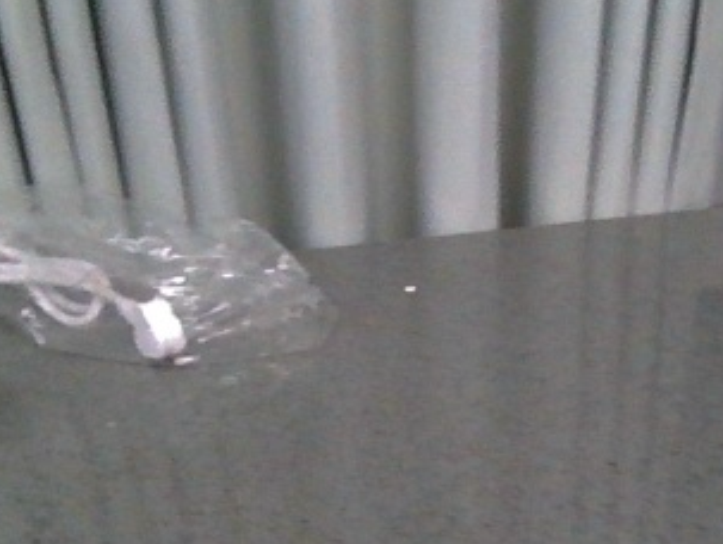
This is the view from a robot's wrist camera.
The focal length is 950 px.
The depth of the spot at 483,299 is 60.7 cm.
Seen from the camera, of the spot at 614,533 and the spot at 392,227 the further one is the spot at 392,227.
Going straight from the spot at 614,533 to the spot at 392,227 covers 38.3 cm.
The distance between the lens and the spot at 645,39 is 67.6 cm.
